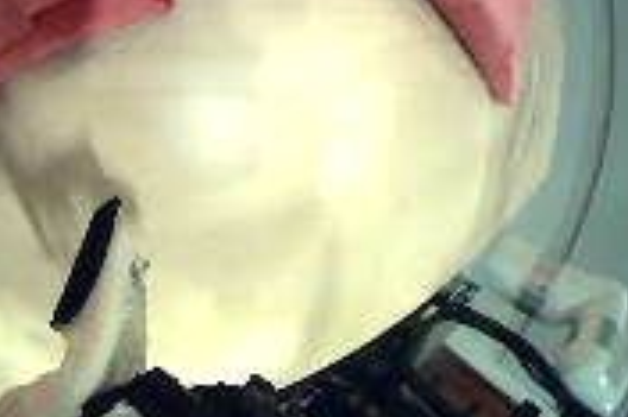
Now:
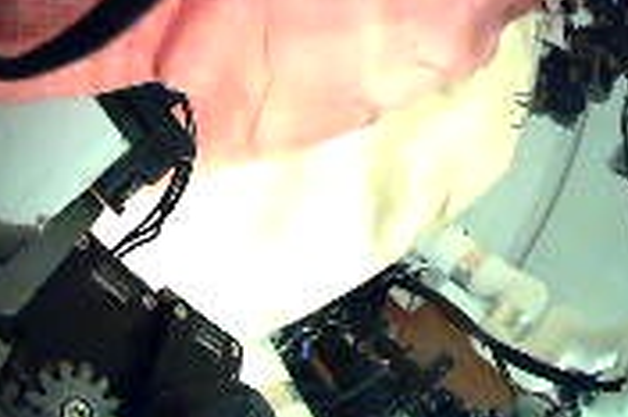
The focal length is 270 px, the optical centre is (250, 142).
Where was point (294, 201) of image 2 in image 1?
[347, 74]
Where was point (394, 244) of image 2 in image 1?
[459, 248]
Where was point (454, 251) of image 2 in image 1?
[518, 263]
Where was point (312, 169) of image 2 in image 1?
[380, 11]
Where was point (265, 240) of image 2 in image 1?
[278, 168]
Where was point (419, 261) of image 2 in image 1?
[463, 290]
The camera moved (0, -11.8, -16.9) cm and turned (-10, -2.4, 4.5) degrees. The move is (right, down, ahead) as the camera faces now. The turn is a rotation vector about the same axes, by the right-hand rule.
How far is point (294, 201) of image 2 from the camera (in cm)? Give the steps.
Match in image 1: (347, 74)
Lens distortion: small
With the camera's turn undone = (347, 74) rotated by (10, 2.4, -4.5) degrees = (359, 11)
Shift in y = 11 - 201 = -190 px
Pixels from centre = 11 - 142 = -131 px
Depth = (focal length * move down - pixels from centre * move ahead) / shift = (270 * (-11.8) - (-131) * (-16.9)) / (-190) = (-3186 - 2213.9) / (-190) = -5399.9 / (-190) = 28.4 cm
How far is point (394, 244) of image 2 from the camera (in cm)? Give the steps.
Match in image 1: (459, 248)
Lens distortion: too large to triangulate
Depth ~ 40.8 cm
